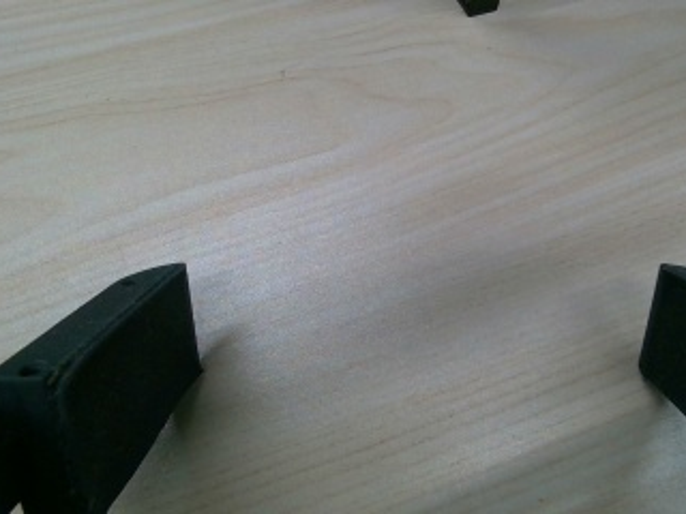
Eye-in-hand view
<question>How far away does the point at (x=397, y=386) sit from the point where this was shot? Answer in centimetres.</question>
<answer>9.6</answer>
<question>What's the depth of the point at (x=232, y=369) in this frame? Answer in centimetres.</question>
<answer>10.1</answer>
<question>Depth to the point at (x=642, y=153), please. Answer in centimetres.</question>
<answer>11.7</answer>
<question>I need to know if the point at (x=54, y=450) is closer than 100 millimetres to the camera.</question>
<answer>yes</answer>
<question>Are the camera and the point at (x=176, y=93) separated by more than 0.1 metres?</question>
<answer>yes</answer>
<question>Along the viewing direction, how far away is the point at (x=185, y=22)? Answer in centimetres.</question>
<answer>15.1</answer>
